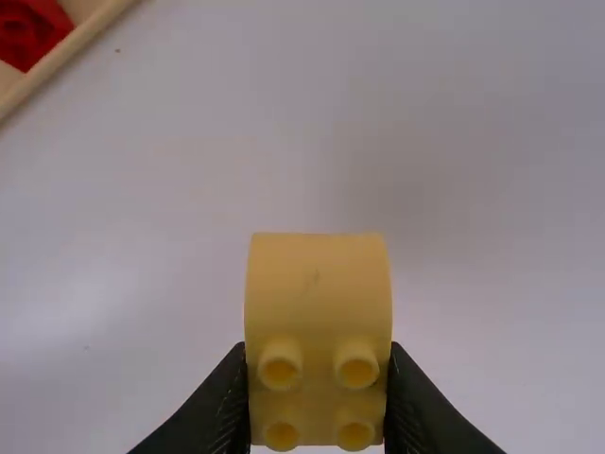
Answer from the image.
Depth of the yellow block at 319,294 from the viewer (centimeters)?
8.1 cm
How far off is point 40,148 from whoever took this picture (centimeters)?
18.4 cm
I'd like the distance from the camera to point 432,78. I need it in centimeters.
15.8 cm
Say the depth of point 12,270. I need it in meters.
0.199 m
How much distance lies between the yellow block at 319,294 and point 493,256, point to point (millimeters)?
120 mm
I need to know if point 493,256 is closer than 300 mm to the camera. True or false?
true
